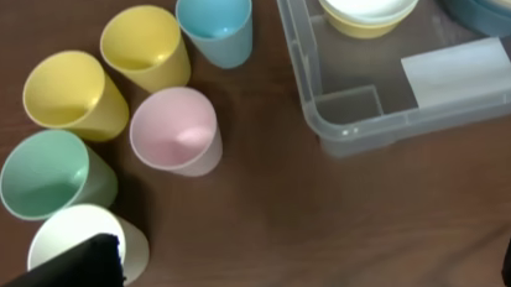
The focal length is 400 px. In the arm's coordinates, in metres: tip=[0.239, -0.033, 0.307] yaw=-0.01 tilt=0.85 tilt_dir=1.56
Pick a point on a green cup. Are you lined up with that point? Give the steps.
Green cup: at (56, 176)
Spot straight below the gripper: (301, 272)
Error right in the picture: about -0.249 m
Error up in the picture: about 0.088 m
Picture right, in the arm's axes = (cos(yaw), sin(yaw)) = (cos(-0.01), sin(-0.01)) = (1.000, -0.010)
Picture up, in the arm's axes = (-sin(yaw), cos(yaw)) = (0.010, 1.000)
Move = error right * picture right + error up * picture up = -0.249 * (1.000, -0.010) + 0.088 * (0.010, 1.000) = (-0.248, 0.090) m
Target = tip + move = (0.239, -0.033) + (-0.248, 0.090) = (-0.009, 0.057) m
Distance to move = sqrt((-0.248)^2 + 0.090^2) = 0.264 m
Lined up (within 0.02 m)? 0.264 >= 0.02, so no
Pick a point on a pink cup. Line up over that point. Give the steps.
Pink cup: at (173, 134)
Spot straight below the gripper: (301, 272)
Error right in the picture: about -0.133 m
Error up in the picture: about 0.132 m
Picture right, in the arm's axes = (cos(yaw), sin(yaw)) = (cos(-0.01), sin(-0.01)) = (1.000, -0.010)
Picture up, in the arm's axes = (-sin(yaw), cos(yaw)) = (0.010, 1.000)
Move = error right * picture right + error up * picture up = -0.133 * (1.000, -0.010) + 0.132 * (0.010, 1.000) = (-0.132, 0.133) m
Target = tip + move = (0.239, -0.033) + (-0.132, 0.133) = (0.107, 0.100) m
Distance to move = sqrt((-0.132)^2 + 0.133^2) = 0.187 m
Lined up already (within 0.02 m)? 0.187 >= 0.02, so no
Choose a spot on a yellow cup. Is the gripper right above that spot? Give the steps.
Yellow cup: at (72, 97)
Spot straight below the gripper: (301, 272)
Error right in the picture: about -0.239 m
Error up in the picture: about 0.166 m
Picture right, in the arm's axes = (cos(yaw), sin(yaw)) = (cos(-0.01), sin(-0.01)) = (1.000, -0.010)
Picture up, in the arm's axes = (-sin(yaw), cos(yaw)) = (0.010, 1.000)
Move = error right * picture right + error up * picture up = -0.239 * (1.000, -0.010) + 0.166 * (0.010, 1.000) = (-0.237, 0.168) m
Target = tip + move = (0.239, -0.033) + (-0.237, 0.168) = (0.002, 0.135) m
Distance to move = sqrt((-0.237)^2 + 0.168^2) = 0.291 m
Lined up (within 0.02 m)? 0.291 >= 0.02, so no
